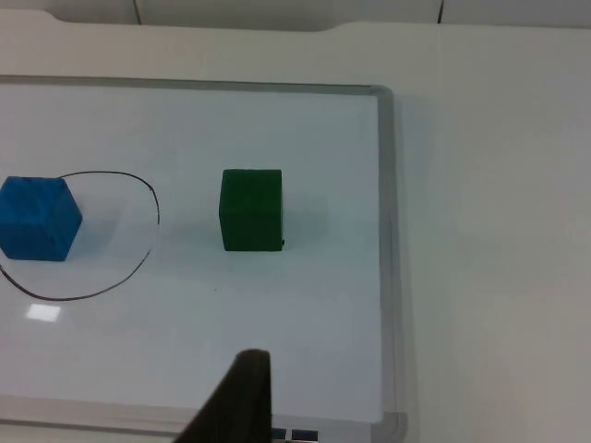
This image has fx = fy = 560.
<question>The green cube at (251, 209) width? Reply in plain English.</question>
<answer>Approximately 0.048 m.</answer>
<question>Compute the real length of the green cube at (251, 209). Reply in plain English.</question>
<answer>Looks like 0.068 m.</answer>
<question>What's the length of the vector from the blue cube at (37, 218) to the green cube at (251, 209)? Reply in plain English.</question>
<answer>Best guess: 0.163 m.</answer>
